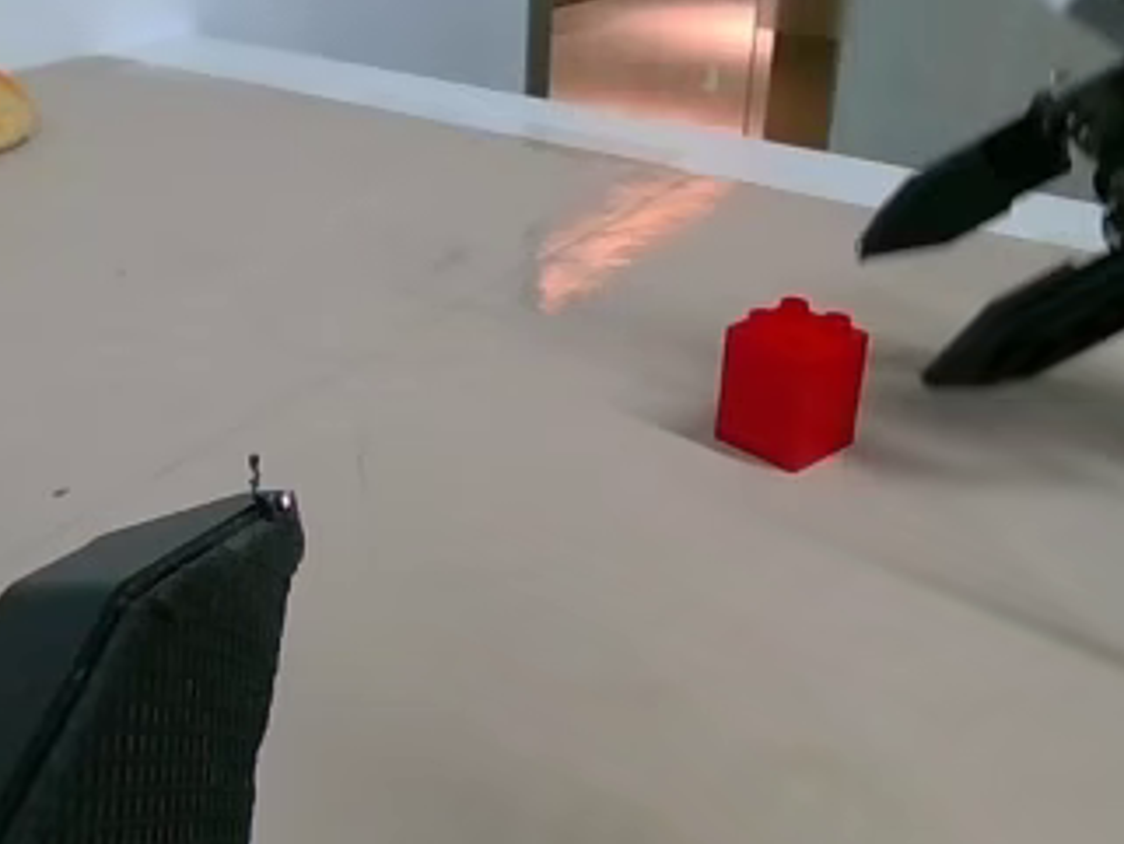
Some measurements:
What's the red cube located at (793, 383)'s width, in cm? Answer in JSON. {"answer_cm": 4.1}
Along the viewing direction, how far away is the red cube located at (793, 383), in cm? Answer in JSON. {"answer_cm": 40.0}
